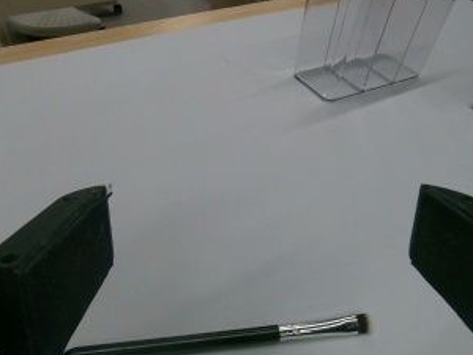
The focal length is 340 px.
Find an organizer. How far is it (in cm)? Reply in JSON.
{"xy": [371, 29], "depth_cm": 27.6}
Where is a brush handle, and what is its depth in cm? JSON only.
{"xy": [160, 347], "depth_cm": 16.1}
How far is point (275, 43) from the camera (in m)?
0.404
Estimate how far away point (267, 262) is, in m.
0.198
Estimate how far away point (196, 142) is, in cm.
27.2
